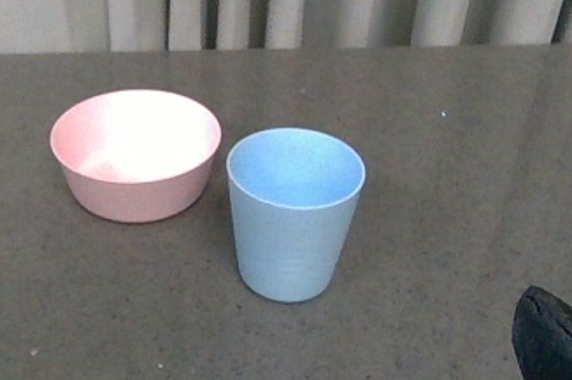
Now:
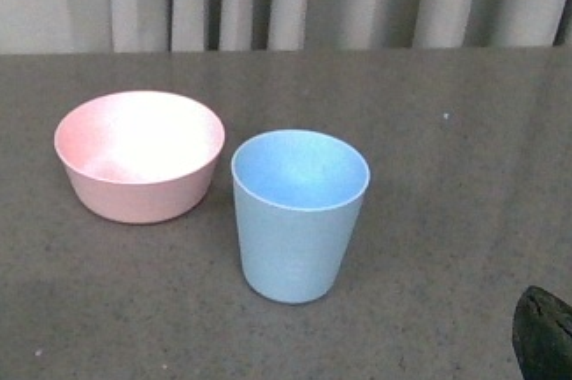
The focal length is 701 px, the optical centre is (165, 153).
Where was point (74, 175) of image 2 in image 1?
[70, 174]
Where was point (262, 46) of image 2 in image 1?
[259, 44]
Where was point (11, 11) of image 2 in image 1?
[8, 10]
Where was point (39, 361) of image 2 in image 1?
[34, 360]
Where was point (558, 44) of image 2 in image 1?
[556, 42]
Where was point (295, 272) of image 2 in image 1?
[291, 270]
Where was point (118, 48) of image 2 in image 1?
[115, 46]
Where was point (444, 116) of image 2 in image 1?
[442, 114]
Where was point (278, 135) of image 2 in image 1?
[273, 134]
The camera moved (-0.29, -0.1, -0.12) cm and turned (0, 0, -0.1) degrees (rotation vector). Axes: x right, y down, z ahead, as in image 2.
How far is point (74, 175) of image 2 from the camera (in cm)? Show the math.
Same point in image 1: (70, 174)
Lens distortion: small
With the camera's turn undone = (70, 174) rotated by (0, 0, 0.1) degrees = (70, 174)
Shift in x = 70 - 74 = -4 px, too small to triangulate
Estimated depth ~ 47.8 cm
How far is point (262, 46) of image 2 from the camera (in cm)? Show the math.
Same point in image 1: (259, 44)
Lens distortion: small
With the camera's turn undone = (259, 44) rotated by (0, 0, 0.1) degrees = (259, 44)
Shift in x = 259 - 262 = -3 px, too small to triangulate
Estimated depth ~ 74.1 cm
